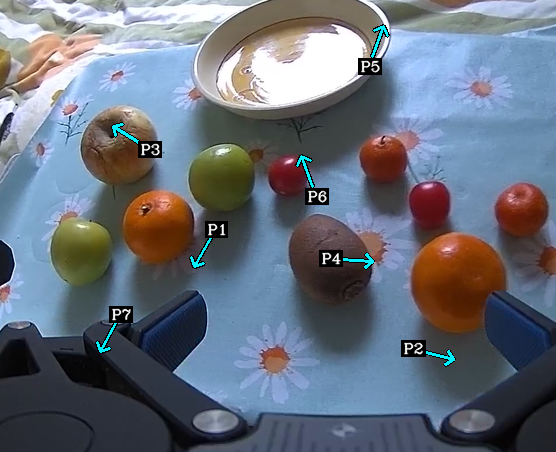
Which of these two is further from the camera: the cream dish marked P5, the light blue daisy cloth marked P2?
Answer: The cream dish.
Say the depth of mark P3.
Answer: Approximately 36.9 cm.
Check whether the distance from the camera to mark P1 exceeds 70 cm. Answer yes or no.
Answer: No.
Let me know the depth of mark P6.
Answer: Approximately 36.9 cm.
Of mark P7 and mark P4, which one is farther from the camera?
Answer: Mark P4.
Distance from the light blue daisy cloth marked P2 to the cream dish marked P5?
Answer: Approximately 31.4 cm.
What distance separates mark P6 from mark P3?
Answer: Approximately 17.3 cm.
